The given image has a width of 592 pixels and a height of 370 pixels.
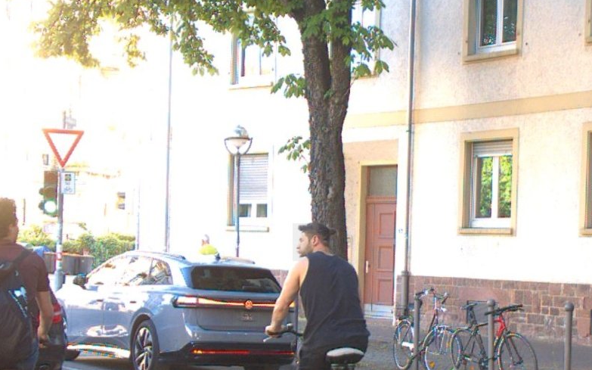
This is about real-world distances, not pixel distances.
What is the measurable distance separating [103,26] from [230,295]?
9.35 meters

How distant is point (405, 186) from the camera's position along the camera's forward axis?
23.8 m

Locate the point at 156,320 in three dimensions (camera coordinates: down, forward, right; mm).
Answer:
(1622, 15401, -1746)

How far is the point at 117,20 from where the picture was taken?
78.2 feet

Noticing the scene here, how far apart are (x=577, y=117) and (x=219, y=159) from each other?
32.2ft

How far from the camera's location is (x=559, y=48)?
20797 mm

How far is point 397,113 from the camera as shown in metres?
24.1

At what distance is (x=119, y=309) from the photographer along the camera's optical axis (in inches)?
630

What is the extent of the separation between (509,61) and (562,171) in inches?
93.5

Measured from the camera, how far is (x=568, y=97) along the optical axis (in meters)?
20.5

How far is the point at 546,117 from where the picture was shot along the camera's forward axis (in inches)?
826

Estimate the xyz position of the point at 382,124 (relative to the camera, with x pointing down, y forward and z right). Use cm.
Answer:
(-115, 2433, 172)

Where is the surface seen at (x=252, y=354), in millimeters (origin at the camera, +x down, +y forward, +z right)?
(1945, 14724, -519)

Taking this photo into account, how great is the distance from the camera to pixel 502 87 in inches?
863

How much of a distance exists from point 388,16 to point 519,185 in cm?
487

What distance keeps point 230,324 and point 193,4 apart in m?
8.70

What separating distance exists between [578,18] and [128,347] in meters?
9.58

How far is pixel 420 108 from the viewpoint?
2359 cm
